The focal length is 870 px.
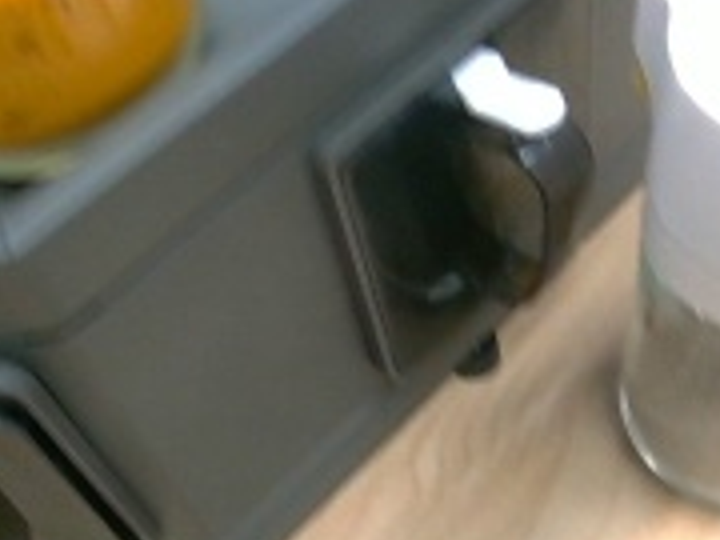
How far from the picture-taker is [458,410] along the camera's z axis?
24.2cm

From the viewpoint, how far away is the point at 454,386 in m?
0.247

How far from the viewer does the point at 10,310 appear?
0.397 feet

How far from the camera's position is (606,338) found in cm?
24.9

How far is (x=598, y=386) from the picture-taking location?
0.787 feet

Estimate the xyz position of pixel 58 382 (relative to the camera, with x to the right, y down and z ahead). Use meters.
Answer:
(-0.048, 0.018, 0.132)

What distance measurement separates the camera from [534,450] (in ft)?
0.760

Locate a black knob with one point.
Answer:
(562, 186)

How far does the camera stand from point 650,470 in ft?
0.733

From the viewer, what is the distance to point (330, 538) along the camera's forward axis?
0.224 metres
